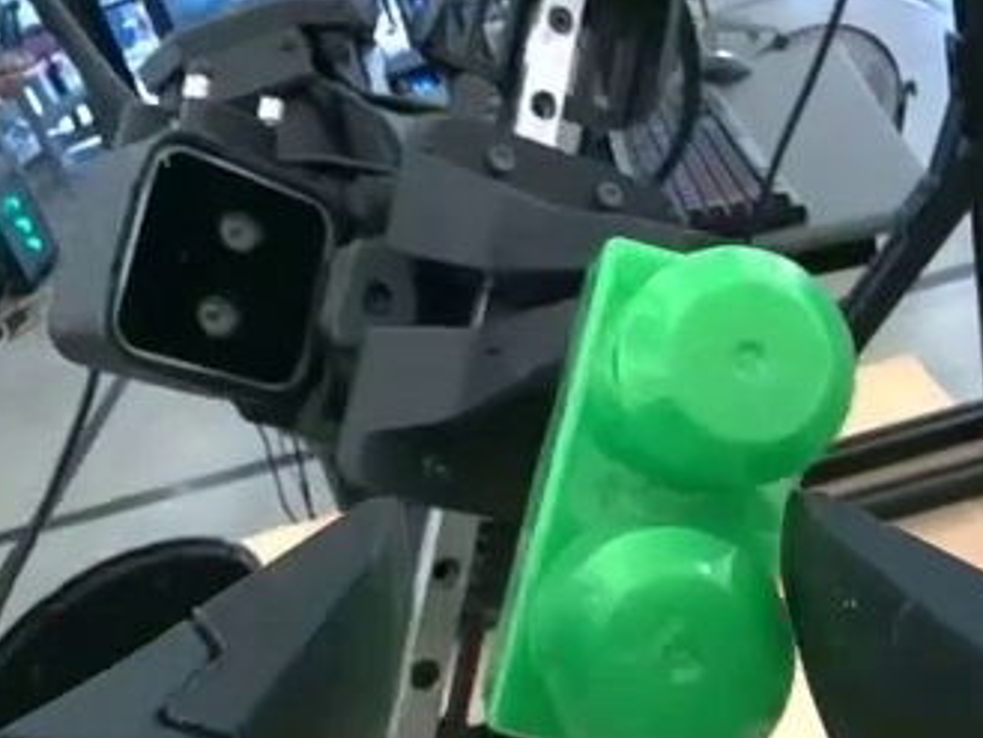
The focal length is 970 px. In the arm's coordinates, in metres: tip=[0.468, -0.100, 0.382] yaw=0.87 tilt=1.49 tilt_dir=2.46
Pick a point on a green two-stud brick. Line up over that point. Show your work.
Green two-stud brick: at (673, 512)
Where the gripper would land: (590, 525)
Gap right in the image ≈ 0.009 m
Gap up in the image ≈ 0.000 m
Image right, in the arm's axes = (cos(yaw), sin(yaw)) = (cos(0.87), sin(0.87)) = (0.645, 0.764)
Image up, in the arm's axes = (-sin(yaw), cos(yaw)) = (-0.764, 0.645)
Move = gap right · image right + gap up · image up = 0.009 · (0.645, 0.764) + 0.000 · (-0.764, 0.645) = (0.006, 0.007) m
Goal = tip + move = (0.468, -0.100) + (0.006, 0.007) = (0.474, -0.093) m
Length of the move = √(0.006² + 0.007²) = 0.009 m
Lined up before moving (within 0.02 m)? 0.009 < 0.02, so yes
